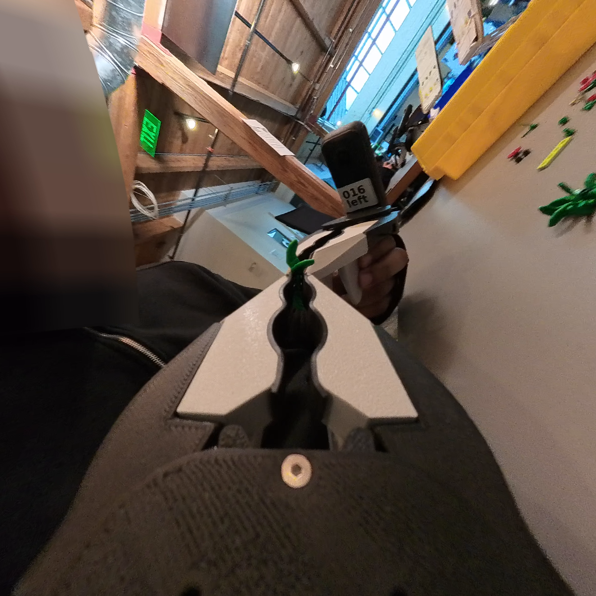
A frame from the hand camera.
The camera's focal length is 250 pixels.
How far is it from the yellow bin located at [516, 90] over to the spot at pixel [425, 56]? Give it in m. Leave out the unit.
Answer:
2.34
What's the distance from my viewpoint to the yellow bin located at [516, 90]? Give it in m. Leave out the unit.
Answer:
0.38
Give the depth of the stem located at [294, 258] relative to the camera. Give it in m. Leave out the unit.
Answer:
0.15
